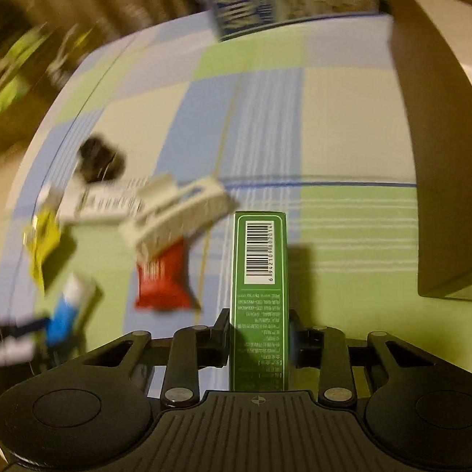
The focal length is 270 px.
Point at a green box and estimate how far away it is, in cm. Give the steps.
Pixel: (259, 302)
Opposite edges: (231, 301), (288, 301)
Size in the image = 288 − 231 = 57 px
Real size ≈ 2.6 cm
Depth = focal length × real size ÷ size in the image = 270 × 2.6 ÷ 57 = 12.3 cm
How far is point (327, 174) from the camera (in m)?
0.22
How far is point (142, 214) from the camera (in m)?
0.20
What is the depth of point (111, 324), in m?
0.21
